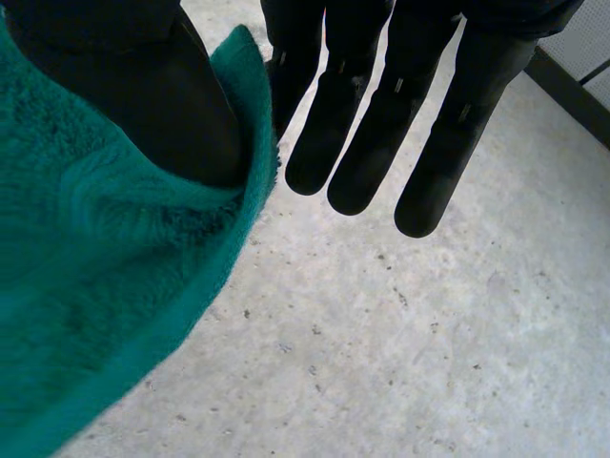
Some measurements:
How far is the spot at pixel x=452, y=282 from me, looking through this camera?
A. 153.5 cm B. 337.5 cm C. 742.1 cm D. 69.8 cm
D
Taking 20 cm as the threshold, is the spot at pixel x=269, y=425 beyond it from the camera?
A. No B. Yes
B
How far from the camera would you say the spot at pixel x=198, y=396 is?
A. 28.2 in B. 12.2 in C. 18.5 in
C
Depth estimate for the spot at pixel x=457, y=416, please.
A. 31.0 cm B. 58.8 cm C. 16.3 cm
B
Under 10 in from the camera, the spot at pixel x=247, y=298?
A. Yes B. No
B
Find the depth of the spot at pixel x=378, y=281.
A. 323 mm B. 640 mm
B
